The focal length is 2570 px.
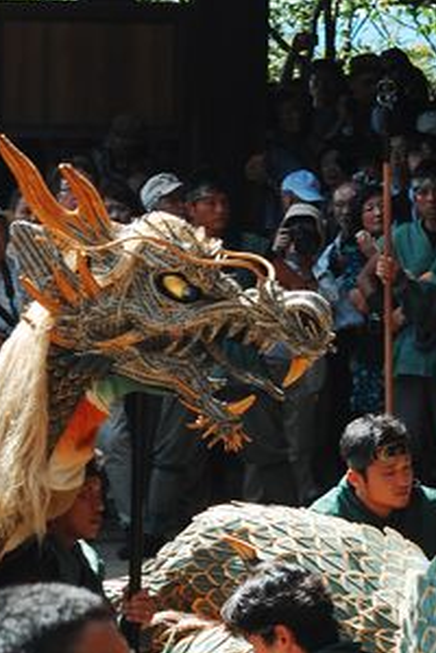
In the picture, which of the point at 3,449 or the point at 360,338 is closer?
the point at 3,449

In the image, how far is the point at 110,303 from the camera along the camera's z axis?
612 cm

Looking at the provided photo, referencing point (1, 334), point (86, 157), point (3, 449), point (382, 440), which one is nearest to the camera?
point (3, 449)

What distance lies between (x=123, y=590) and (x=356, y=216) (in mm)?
5741

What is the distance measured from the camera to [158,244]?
6.22m

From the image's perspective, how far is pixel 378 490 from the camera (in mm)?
7533

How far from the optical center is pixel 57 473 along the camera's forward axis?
6.07 metres

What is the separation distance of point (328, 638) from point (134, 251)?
131cm

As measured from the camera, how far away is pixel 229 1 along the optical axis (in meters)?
13.4

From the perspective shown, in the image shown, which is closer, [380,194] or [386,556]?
[386,556]

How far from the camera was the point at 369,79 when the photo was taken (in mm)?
15049

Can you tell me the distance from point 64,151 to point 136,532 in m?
7.44

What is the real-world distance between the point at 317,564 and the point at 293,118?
7463 mm

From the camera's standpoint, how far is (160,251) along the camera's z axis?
621cm

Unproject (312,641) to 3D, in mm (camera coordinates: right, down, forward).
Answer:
(193, 641, 5215)

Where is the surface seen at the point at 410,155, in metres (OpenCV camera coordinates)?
(0.96, -0.85, 12.84)

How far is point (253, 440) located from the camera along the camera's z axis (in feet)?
37.7

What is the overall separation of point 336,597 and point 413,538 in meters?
1.06

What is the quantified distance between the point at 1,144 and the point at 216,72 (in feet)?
24.0

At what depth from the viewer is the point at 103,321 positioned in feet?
20.1

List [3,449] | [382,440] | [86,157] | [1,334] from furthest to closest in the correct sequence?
[86,157]
[1,334]
[382,440]
[3,449]

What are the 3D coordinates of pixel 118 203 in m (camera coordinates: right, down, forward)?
(-0.44, -0.54, 11.28)

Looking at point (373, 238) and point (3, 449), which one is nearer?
point (3, 449)
